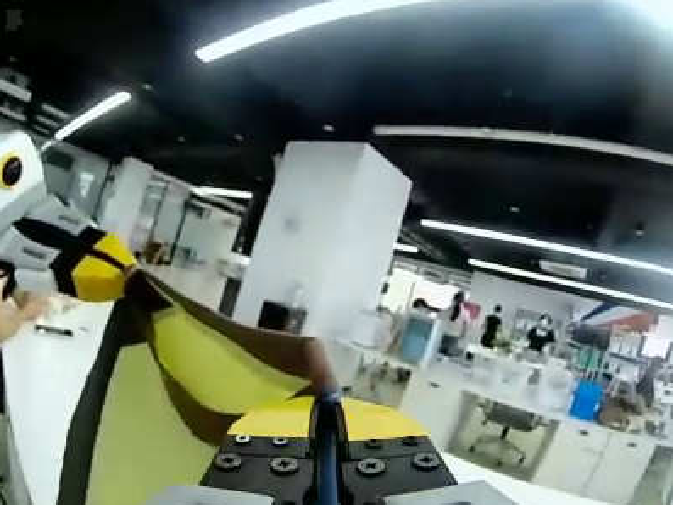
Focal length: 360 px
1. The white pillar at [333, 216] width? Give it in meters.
Best guess: 1.433 meters.
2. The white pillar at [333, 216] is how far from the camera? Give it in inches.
Maybe 130.6 inches.
